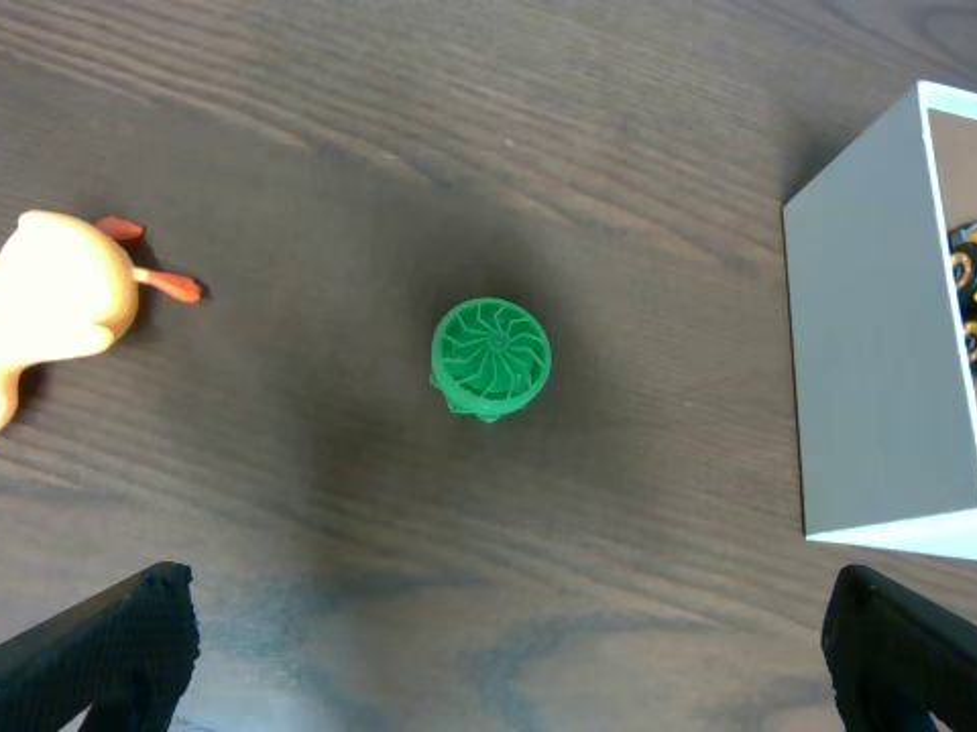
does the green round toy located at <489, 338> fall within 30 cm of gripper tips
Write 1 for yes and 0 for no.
1
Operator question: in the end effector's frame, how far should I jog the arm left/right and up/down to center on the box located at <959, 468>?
The alignment correction needed for the box located at <959, 468> in the gripper frame is 16.1 cm to the right and 6.1 cm down.
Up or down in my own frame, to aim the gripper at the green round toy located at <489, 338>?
In the tool frame, pointing straight at the green round toy located at <489, 338> requires the gripper to move down.
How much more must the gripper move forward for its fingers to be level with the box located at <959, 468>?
Around 12.1 cm forward.
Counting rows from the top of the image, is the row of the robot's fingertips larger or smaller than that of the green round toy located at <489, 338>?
The row number is larger for the robot's fingertips.
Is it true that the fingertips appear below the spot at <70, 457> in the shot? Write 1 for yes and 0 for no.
1.
